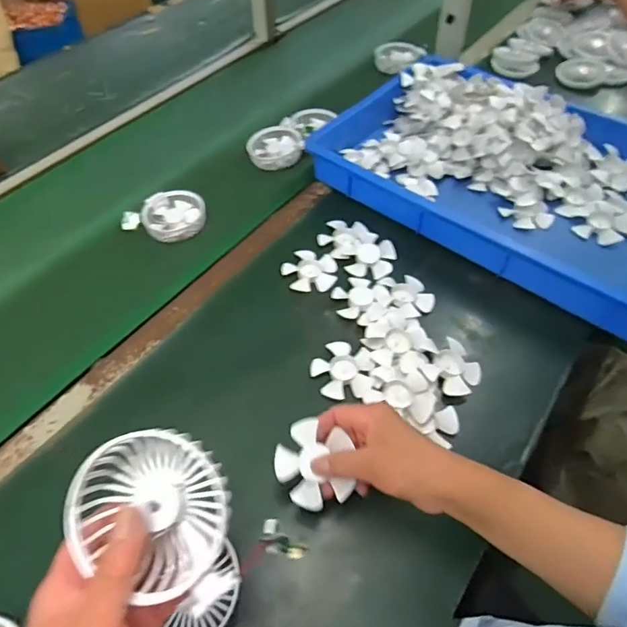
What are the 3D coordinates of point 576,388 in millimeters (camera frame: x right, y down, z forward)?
(707, 196, 1344)

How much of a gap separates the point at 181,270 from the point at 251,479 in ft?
1.197

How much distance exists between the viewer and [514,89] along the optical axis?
782mm

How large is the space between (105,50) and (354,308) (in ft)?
3.215

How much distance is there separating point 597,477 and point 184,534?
99.9 centimetres

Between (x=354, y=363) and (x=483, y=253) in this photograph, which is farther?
(x=483, y=253)

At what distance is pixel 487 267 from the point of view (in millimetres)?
642

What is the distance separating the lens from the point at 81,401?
1.751 feet

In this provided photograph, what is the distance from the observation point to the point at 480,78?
81.2 cm

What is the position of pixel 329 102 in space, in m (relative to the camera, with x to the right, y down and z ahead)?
(0.032, -0.452, 0.970)

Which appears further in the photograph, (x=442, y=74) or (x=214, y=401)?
(x=442, y=74)

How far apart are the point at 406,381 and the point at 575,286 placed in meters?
0.225

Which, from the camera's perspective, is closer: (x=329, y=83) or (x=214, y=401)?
(x=214, y=401)

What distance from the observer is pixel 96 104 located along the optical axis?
915mm

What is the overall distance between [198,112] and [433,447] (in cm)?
78.1

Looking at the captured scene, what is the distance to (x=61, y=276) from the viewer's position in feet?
2.286

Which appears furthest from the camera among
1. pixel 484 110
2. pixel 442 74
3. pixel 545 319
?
pixel 442 74

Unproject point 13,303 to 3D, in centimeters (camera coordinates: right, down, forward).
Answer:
(-44.1, -1.6, 66.4)

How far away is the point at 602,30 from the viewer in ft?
3.599

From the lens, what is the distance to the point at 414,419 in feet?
1.688

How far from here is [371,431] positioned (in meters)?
0.419

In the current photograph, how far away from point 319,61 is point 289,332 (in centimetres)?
76.3

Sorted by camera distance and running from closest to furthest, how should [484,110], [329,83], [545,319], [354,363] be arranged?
[354,363] < [545,319] < [484,110] < [329,83]
